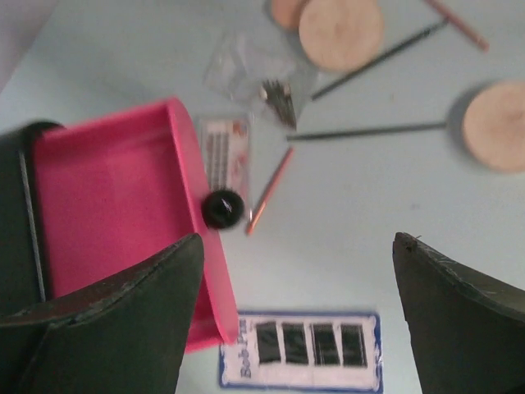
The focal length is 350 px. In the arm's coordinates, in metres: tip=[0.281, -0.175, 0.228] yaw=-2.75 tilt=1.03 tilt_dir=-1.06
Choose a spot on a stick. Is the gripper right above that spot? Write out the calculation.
Stick: at (276, 176)
Spot straight below the gripper: (342, 243)
Offset right in the picture ≈ -0.069 m
Offset up in the picture ≈ 0.072 m
Picture right, in the arm's axes = (cos(yaw), sin(yaw)) = (cos(-2.75), sin(-2.75)) = (-0.924, -0.382)
Picture up, in the arm's axes = (-sin(yaw), cos(yaw)) = (0.382, -0.924)
Move = offset right × picture right + offset up × picture up = -0.069 × (-0.924, -0.382) + 0.072 × (0.382, -0.924) = (0.091, -0.040) m
Target = tip + move = (0.281, -0.175) + (0.091, -0.040) = (0.372, -0.215) m
Distance to move = √(0.091² + (-0.040)²) = 0.099 m
Lined up (within 0.02 m)? 0.099 ≥ 0.02, so no
